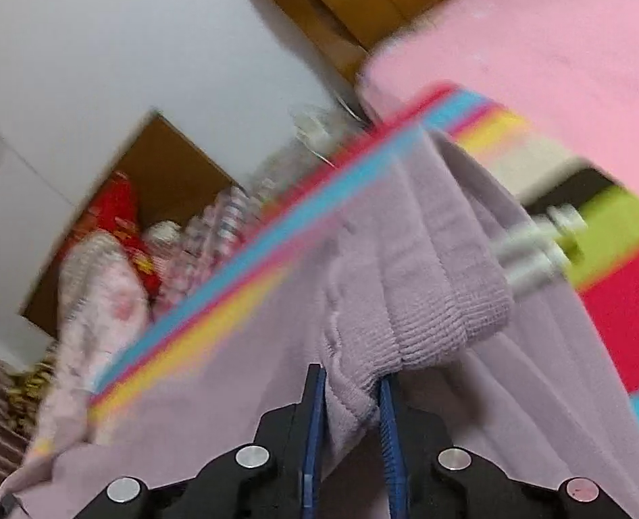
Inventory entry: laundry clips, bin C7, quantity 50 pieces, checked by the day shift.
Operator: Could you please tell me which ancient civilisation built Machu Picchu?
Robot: The Inca
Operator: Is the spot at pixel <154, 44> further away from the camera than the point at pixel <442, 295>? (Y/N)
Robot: Y
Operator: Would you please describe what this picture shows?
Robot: A black gripper with blue-lined jaws pinches a pale purple knitted garment over a multicoloured striped cloth, with more fabrics and a pale wall in the background.
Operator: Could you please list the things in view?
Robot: In view are gripper jaws, a knitted garment, a striped cloth, a pink cloth, assorted patterned fabrics, brown wooden-looking panels and a pale wall.
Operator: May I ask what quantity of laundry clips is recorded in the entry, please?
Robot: 50 pieces
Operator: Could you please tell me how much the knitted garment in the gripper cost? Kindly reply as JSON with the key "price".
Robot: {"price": "can't tell from the photo"}
